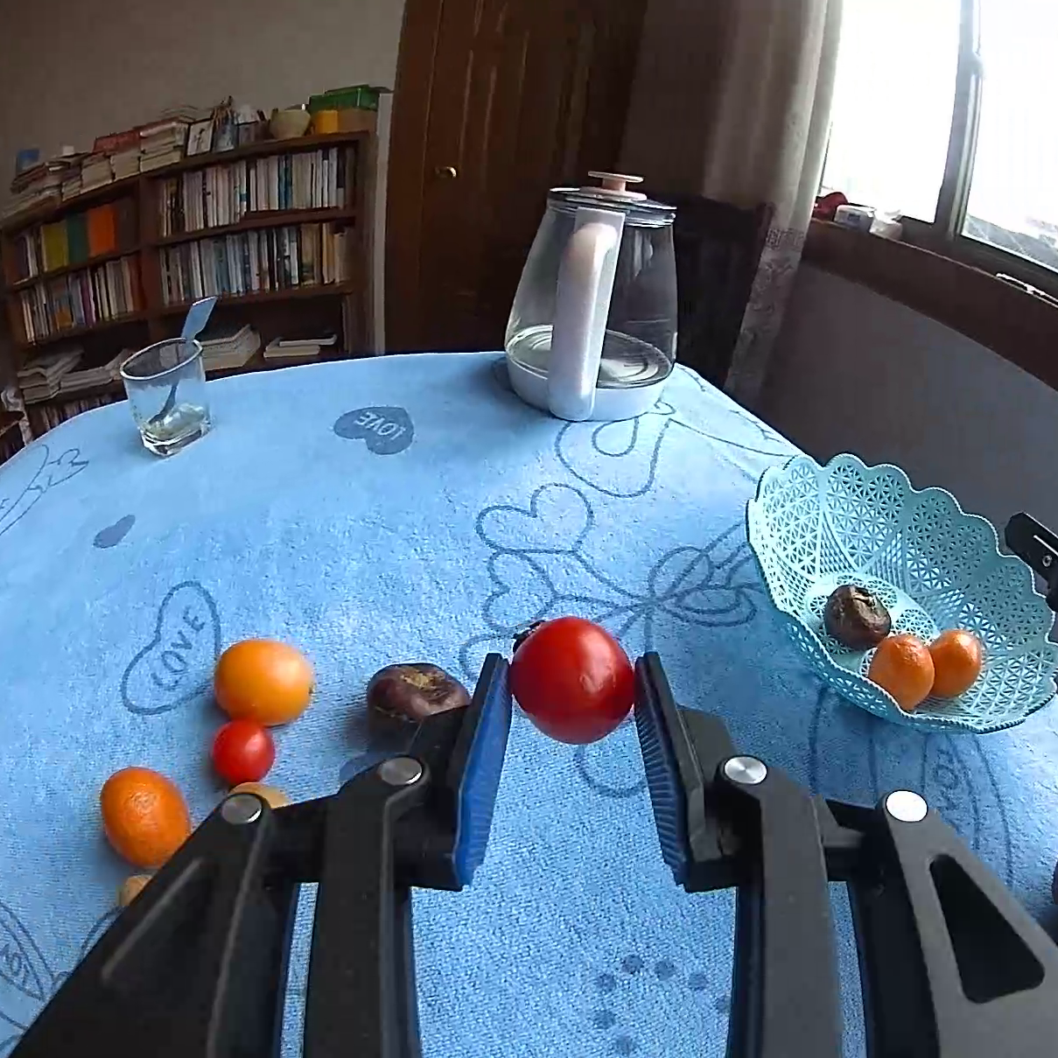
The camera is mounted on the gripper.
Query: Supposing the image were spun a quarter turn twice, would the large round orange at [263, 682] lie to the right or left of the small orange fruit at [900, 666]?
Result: Right.
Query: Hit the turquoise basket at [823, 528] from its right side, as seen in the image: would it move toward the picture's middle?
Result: Yes.
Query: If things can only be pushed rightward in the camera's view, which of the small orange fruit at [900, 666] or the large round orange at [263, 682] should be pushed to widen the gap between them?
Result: The small orange fruit.
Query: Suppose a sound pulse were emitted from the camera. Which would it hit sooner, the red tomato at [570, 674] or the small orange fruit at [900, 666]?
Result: The red tomato.
